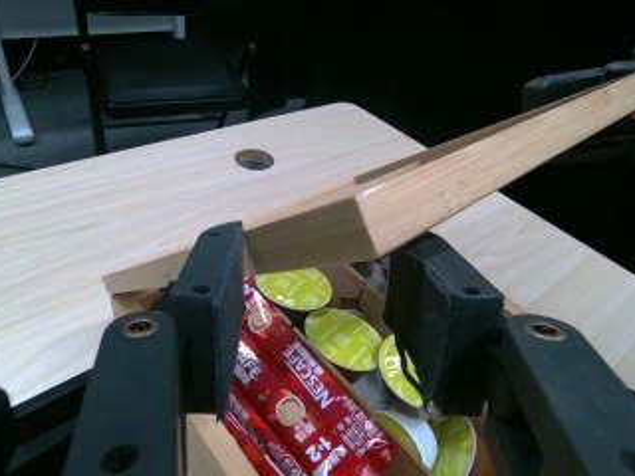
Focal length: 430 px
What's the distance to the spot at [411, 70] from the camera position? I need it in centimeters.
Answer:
It's about 129 centimeters away.
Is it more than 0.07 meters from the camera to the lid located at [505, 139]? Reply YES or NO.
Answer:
YES
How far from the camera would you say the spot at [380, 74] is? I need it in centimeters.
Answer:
The spot at [380, 74] sits about 141 centimeters away.
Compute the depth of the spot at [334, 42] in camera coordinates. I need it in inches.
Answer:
The spot at [334, 42] sits about 58 inches away.
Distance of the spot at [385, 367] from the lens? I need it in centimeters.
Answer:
25 centimeters from the camera.
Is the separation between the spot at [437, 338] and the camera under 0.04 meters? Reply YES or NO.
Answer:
NO
